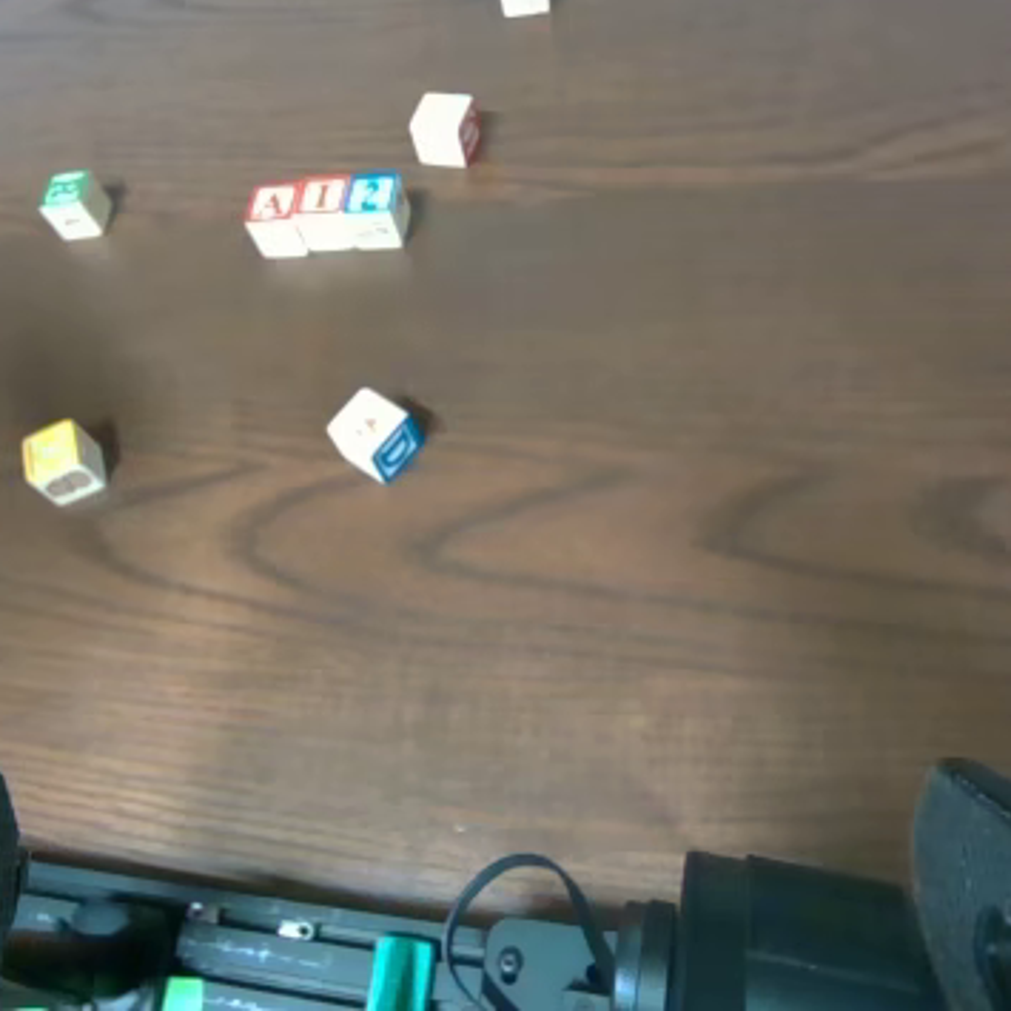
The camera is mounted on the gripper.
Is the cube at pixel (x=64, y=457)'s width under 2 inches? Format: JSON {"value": true}
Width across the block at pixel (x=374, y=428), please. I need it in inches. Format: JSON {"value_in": 1.7}
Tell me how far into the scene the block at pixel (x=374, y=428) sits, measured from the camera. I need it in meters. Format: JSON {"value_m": 0.454}
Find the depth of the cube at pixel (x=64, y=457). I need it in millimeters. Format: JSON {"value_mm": 490}
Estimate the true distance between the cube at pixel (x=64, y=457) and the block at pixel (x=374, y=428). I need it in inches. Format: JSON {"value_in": 6.8}
